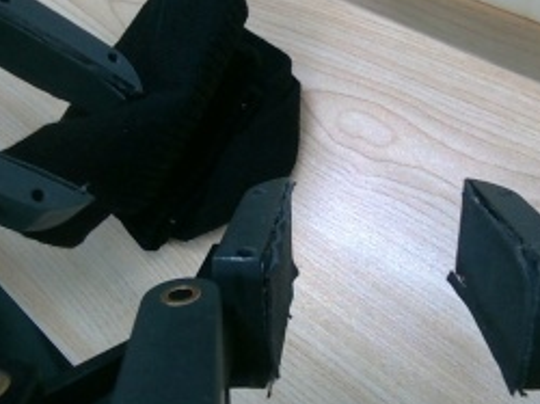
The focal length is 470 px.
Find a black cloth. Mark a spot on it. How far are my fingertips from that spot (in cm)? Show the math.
Where the fingertips would meet: pixel (373, 212), depth ≈ 11.2 cm
Black cloth: pixel (167, 156), depth ≈ 14.4 cm
Forward = object depth - fingertip depth = 14.4 - 11.2 = 3.2 cm
Right of the fingertips ≈ -6.1 cm
Down from the fingertips ≈ -1.5 cm
Straight-line distance = sqrt(forward^2 + right^2 + down^2) = sqrt(3.2^2 + (-6.1)^2 + (-1.5)^2) = 7.0 cm
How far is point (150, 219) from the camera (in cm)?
16.6
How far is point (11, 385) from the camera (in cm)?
5.3
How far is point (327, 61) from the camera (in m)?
0.199
